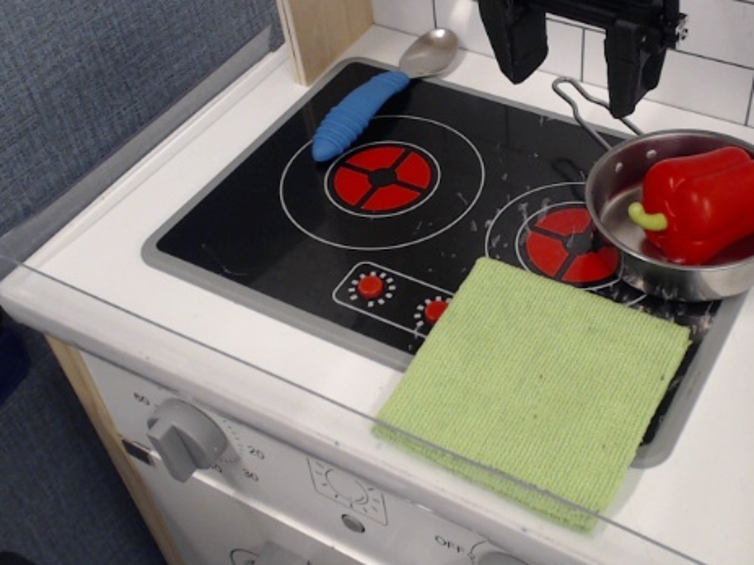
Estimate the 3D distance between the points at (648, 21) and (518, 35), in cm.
7.0
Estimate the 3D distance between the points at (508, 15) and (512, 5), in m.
0.004
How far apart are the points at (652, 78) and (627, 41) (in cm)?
4.3
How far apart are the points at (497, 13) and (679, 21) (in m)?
0.081
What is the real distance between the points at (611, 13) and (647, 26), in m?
0.018
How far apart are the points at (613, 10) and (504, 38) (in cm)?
5.6
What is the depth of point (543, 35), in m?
0.448
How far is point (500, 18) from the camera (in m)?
0.419
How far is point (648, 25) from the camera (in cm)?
38.3
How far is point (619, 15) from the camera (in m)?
0.389
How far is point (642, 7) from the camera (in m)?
0.379
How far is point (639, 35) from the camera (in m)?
0.380
